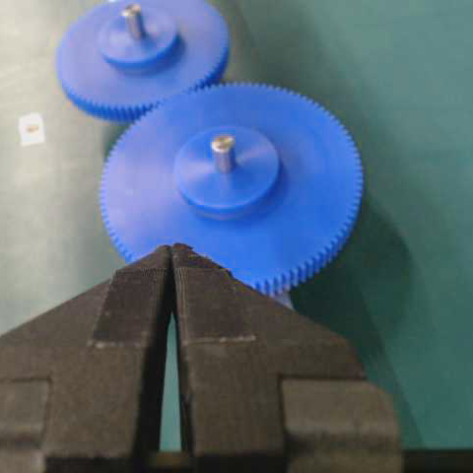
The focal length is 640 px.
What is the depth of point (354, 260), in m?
0.38
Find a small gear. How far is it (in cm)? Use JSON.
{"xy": [130, 54], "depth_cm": 42.0}
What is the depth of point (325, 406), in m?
0.08
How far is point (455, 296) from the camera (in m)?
0.36
